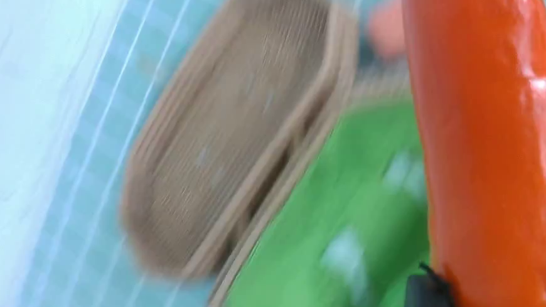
In this picture, how far from the camera is the surface at [508, 2]? No need to be exact.
Answer:
10 centimeters
When you look at this picture and think about how far things are from the camera, which would you say is nearer, the surface at [508, 59] or the surface at [195, 202]?
Answer:
The surface at [508, 59]
Could you figure out which of the surface at [399, 235] and the surface at [41, 13] is farther away?
Answer:
The surface at [41, 13]
